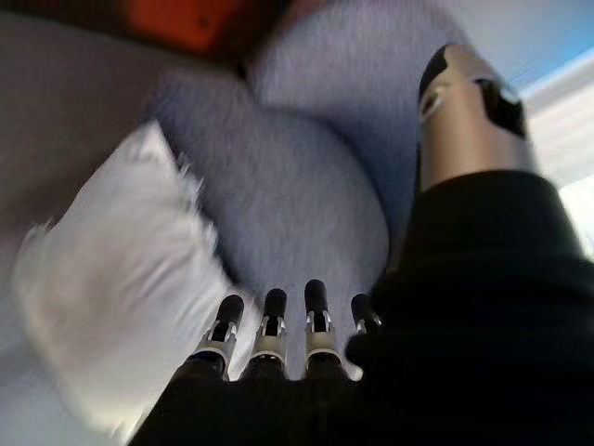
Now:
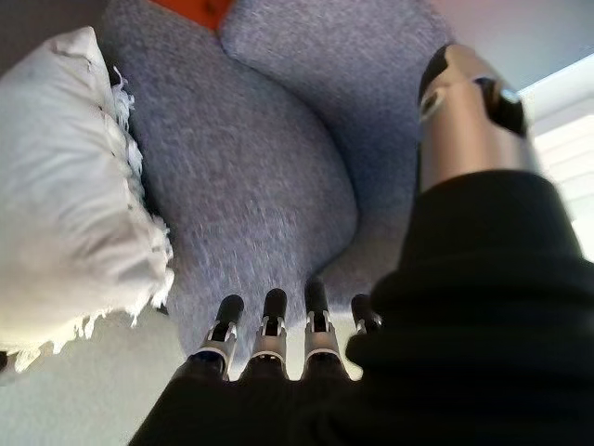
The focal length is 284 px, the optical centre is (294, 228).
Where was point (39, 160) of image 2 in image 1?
[146, 266]
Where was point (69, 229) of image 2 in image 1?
[187, 324]
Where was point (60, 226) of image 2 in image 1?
[179, 323]
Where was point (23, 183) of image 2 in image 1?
[137, 290]
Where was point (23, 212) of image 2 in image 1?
[142, 315]
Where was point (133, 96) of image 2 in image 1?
[199, 178]
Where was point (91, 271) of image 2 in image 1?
hidden
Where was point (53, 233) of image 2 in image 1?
[174, 330]
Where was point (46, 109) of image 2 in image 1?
[139, 216]
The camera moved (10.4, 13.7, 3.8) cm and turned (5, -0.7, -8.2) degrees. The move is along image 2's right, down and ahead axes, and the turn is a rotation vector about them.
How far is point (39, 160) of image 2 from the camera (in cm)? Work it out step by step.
Same point in image 1: (146, 266)
Lens distortion: small
Without the rotation = (146, 266) rotated by (-5, 0.7, 8.2) degrees = (143, 270)
Disparity in y = 270 − 160 = 110 px
Pixels from centre = 270 − 228 = 42 px
Depth = (focal length × move down − pixels from centre × move ahead) ÷ disparity = (284 × 13.7 − 42 × 3.8) ÷ 110 = (3890.8 − 159.6) ÷ 110 = 3731.2 ÷ 110 = 33.9 cm
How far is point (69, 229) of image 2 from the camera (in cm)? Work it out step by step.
Same point in image 1: (187, 324)
Lens distortion: small
Without the rotation = (187, 324) rotated by (-5, 0.7, 8.2) degrees = (173, 335)
Disparity in y = 335 − 229 = 106 px
Pixels from centre = 335 − 228 = 107 px
Depth = (focal length × move down − pixels from centre × move ahead) ÷ disparity = (284 × 13.7 − 107 × 3.8) ÷ 106 = (3890.8 − 406.6) ÷ 106 = 3484.2 ÷ 106 = 32.9 cm
